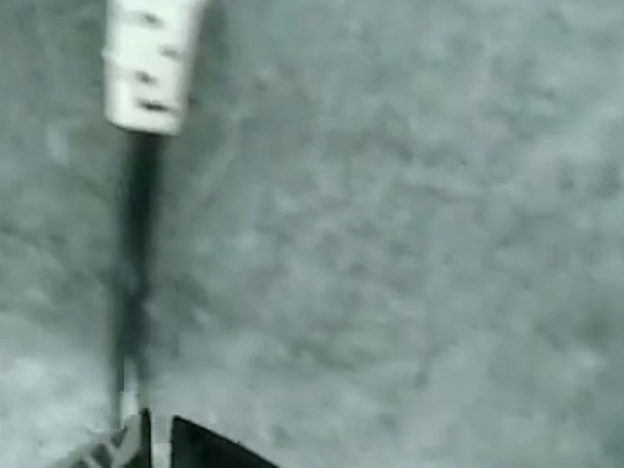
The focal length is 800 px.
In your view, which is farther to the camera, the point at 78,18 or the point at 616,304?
the point at 616,304

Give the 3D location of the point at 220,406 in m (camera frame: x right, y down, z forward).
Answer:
(-0.016, 0.031, 0.139)

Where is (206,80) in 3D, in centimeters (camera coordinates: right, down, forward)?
(-1.6, -2.3, 12.3)

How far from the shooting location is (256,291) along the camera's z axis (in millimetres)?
134

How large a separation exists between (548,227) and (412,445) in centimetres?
4.5

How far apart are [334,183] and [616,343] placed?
0.187ft

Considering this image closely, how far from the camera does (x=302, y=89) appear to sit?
125 millimetres

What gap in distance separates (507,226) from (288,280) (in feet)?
0.121

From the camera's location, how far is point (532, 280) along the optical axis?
138 millimetres

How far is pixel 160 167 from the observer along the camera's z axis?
0.126 meters

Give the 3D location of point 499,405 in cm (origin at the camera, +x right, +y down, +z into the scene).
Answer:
(3.3, 3.1, 14.4)

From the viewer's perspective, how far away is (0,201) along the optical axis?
4.93 inches

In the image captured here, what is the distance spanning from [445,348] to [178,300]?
47mm

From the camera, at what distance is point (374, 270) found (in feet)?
0.443

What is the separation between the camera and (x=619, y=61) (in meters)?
0.129

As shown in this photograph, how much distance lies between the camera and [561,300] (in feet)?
0.458

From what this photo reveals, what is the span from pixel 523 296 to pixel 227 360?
0.168ft

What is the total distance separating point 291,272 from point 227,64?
0.035 m

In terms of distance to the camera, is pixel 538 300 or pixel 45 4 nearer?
pixel 45 4

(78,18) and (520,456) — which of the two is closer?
(78,18)

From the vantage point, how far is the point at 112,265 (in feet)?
0.426
